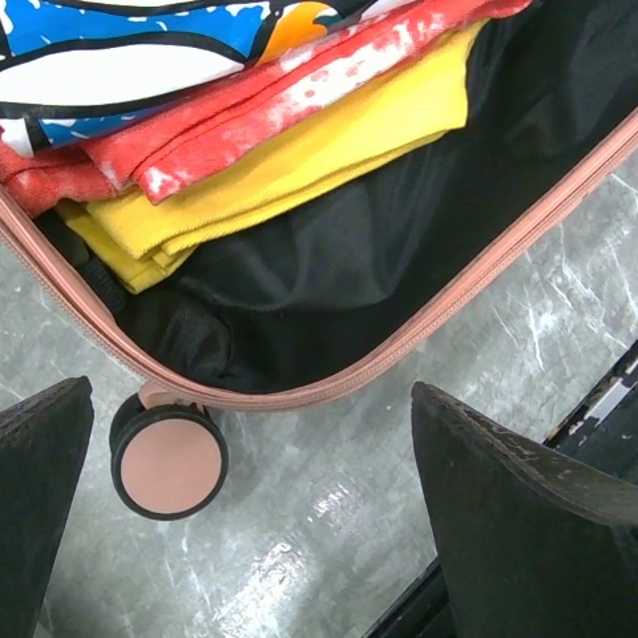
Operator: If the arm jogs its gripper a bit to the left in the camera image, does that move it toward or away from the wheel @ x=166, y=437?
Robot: Toward.
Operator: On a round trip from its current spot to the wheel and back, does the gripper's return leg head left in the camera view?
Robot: No.
